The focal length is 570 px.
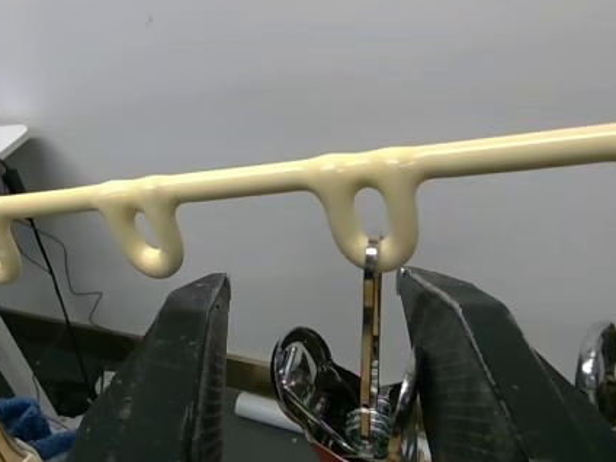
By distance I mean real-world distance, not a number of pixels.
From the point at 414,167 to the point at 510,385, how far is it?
0.042 m

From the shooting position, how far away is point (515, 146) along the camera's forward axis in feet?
0.308

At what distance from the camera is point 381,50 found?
2.263 ft

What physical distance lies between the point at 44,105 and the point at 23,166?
154mm

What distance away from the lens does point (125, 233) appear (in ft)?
0.377

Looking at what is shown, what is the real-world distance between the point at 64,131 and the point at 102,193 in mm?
903

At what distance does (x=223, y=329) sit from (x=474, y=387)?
0.117ft

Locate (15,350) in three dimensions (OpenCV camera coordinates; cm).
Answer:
(-55.7, 22.9, 103.3)

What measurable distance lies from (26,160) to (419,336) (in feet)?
3.427

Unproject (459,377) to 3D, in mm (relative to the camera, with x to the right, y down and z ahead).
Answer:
(20, 20, 77)

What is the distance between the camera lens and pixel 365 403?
0.105 meters

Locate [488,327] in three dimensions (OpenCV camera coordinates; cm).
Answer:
(2.4, 1.3, 7.7)

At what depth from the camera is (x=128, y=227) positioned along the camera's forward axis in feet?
0.375

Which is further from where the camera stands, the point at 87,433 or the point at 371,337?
the point at 371,337

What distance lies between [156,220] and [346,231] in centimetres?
3.8

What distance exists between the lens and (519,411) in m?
0.065

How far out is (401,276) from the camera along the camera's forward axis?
0.100 m

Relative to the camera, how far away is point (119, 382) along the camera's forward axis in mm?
70

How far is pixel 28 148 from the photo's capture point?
96.8 cm
